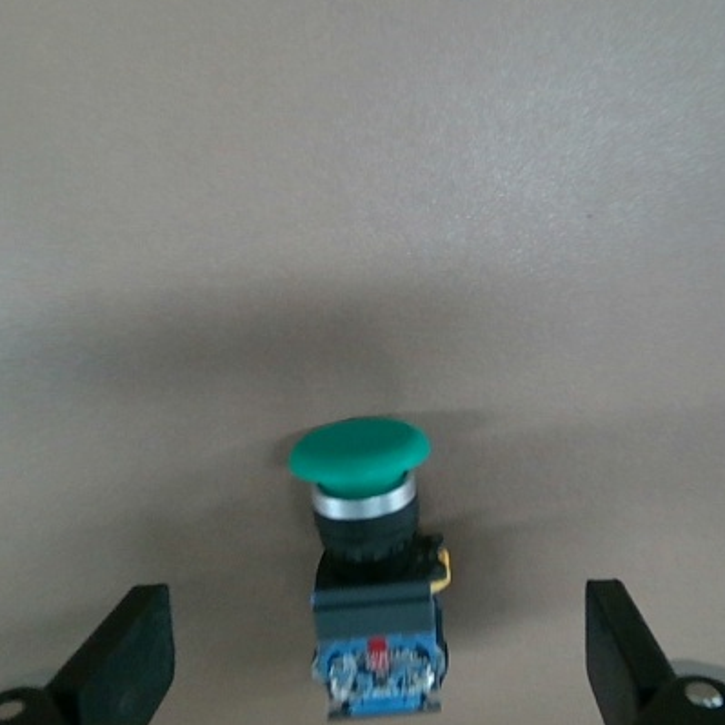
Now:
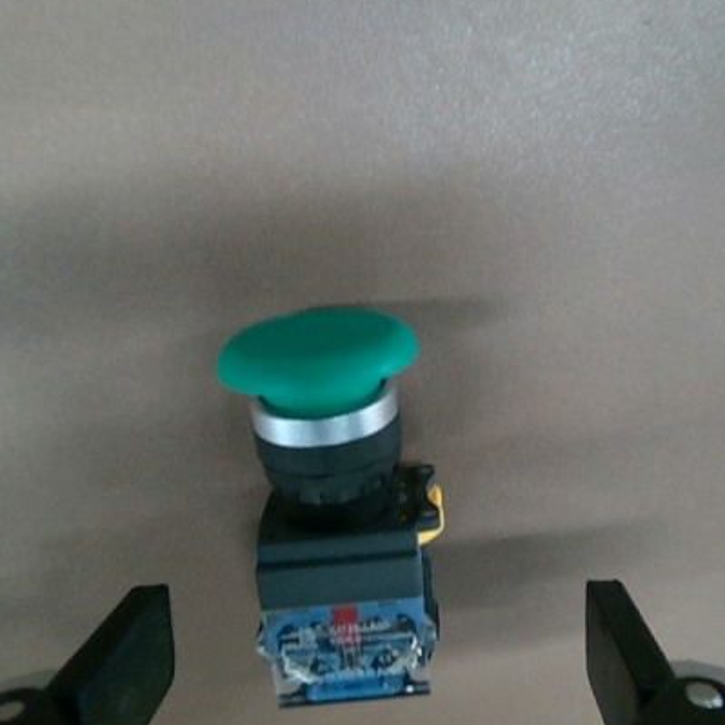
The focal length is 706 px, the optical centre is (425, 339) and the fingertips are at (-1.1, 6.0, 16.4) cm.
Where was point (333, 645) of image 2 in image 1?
[368, 670]
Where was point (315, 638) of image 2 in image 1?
[355, 664]
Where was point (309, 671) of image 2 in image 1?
[350, 691]
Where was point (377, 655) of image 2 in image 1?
[400, 677]
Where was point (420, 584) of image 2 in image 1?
[433, 622]
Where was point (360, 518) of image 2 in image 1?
[389, 572]
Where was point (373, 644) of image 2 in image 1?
[398, 668]
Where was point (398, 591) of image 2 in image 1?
[417, 627]
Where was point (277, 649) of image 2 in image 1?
[326, 673]
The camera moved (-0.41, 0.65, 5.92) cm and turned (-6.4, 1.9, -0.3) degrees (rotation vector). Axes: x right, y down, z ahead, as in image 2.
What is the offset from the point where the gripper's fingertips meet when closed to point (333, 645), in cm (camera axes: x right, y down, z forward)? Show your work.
In image 1: (368, 670)
Lens distortion: small
Corrected for the turn = (368, 670) rotated by (6.4, -1.9, 0.3) degrees = (346, 579)
Shift in y = 579 - 645 = -66 px
Pixels from centre = 579 - 339 = 240 px
Depth = (focal length × move down - pixels from centre × move ahead) / shift = (706 × 0.65 - 240 × 5.92) / (-66) = (458.9 - 1420.8) / (-66) = -961.9 / (-66) = 14.6 cm
Right of the camera = (x - centre x) × depth / focal length = (333 - 425) × 14.6 / 706 = -1.9 cm
Down from the camera = (y - centre y) × depth / focal length = (645 - 339) × 14.6 / 706 = 6.3 cm
Offset = (right, down, depth) - fingertips = (-1.9, 6.3, 14.6) - (-1.1, 6.0, 16.4) = (-0.8, 0.3, -1.8) cm
Between the fingers? yes
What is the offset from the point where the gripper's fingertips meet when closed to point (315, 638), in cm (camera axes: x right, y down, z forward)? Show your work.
In image 1: (355, 664)
Lens distortion: small
Corrected for the turn = (355, 664) rotated by (6.4, -1.9, 0.3) degrees = (333, 573)
Shift in y = 573 - 638 = -65 px
Pixels from centre = 573 - 339 = 234 px
Depth = (focal length × move down - pixels from centre × move ahead) / shift = (706 × 0.65 - 234 × 5.92) / (-65) = (458.9 - 1385.28) / (-65) = -926.38 / (-65) = 14.3 cm
Right of the camera = (x - centre x) × depth / focal length = (315 - 425) × 14.3 / 706 = -2.2 cm
Down from the camera = (y - centre y) × depth / focal length = (638 - 339) × 14.3 / 706 = 6.1 cm
Offset = (right, down, depth) - fingertips = (-2.2, 6.1, 14.3) - (-1.1, 6.0, 16.4) = (-1.1, 0.1, -2.1) cm
Between the fingers? yes
